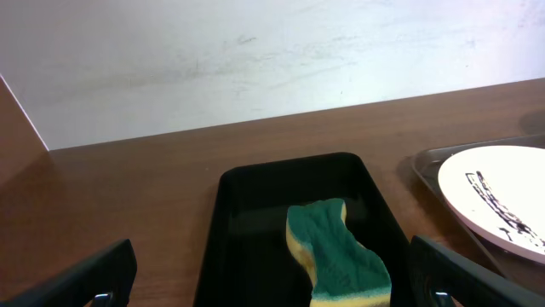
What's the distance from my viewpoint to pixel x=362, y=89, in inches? I'd say 23.9 inches.
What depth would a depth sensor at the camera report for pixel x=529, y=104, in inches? Close to 20.0 inches.
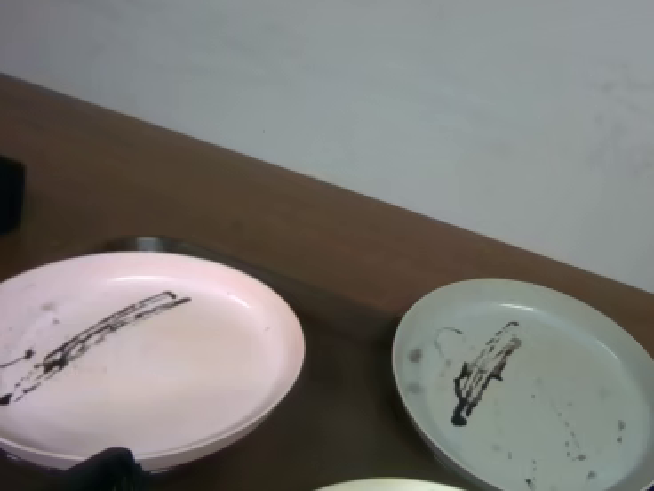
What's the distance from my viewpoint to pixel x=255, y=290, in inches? I'd say 16.4 inches.
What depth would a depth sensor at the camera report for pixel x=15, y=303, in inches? Close to 14.7 inches.
